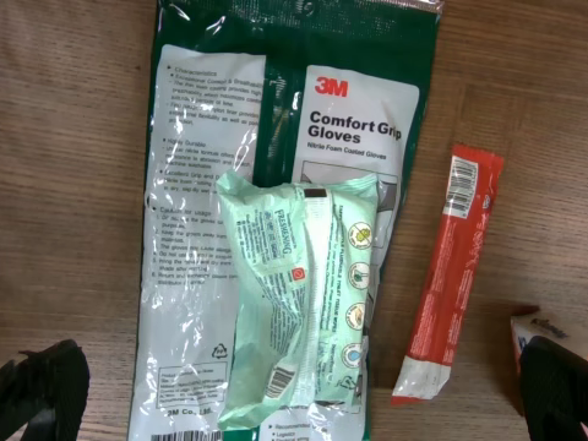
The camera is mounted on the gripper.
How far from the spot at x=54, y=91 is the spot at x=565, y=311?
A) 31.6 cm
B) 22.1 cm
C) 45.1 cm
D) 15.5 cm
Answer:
A
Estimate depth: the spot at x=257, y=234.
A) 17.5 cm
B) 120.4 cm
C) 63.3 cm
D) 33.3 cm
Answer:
A
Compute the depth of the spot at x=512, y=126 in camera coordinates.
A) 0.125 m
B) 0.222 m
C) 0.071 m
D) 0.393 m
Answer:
B
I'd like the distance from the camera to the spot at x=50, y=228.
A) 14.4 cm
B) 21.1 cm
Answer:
B
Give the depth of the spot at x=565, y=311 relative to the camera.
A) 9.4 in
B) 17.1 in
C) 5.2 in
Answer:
A
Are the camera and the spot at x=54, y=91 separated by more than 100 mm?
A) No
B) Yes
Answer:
B
